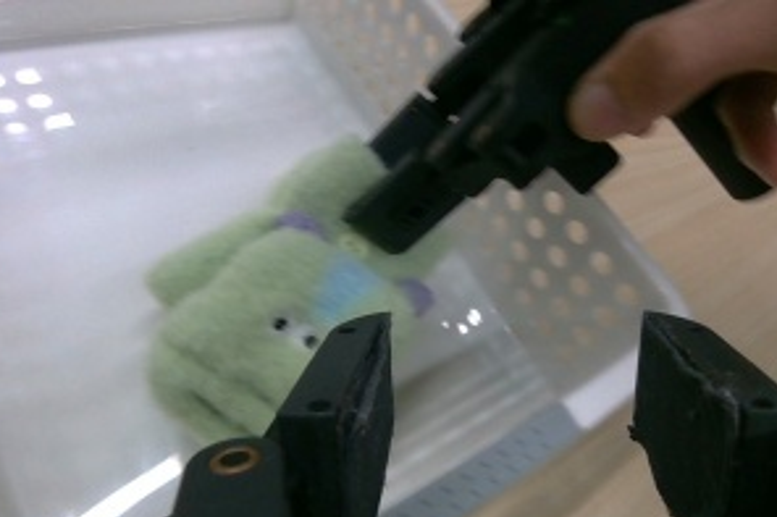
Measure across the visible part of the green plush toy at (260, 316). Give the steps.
True size ≈ 8.2 cm
Edges: (155, 391), (366, 243)
Apparent size = √((366 − 155)² + (391 − 243)²) = 258 px
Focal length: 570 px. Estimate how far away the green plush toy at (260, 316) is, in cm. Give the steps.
Depth = focal length × true size / apparent size = 570 × 8.2 / 258 = 18.1 cm
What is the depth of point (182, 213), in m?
0.240
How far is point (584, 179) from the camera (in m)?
0.190
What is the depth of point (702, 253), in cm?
34.5
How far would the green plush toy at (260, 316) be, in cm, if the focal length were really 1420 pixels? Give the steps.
Depth = focal length × true size / apparent size = 1420 × 8.2 / 258 = 45.1 cm
